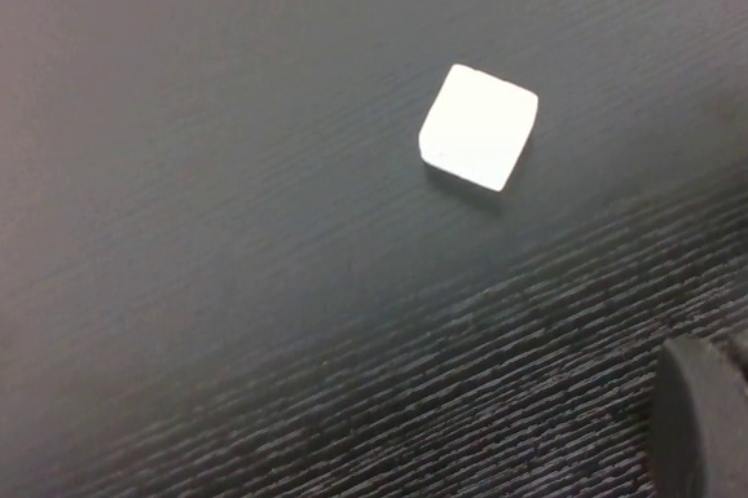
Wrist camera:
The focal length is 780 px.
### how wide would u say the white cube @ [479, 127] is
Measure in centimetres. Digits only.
3.9

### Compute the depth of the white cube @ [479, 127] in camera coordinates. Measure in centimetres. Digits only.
31.0

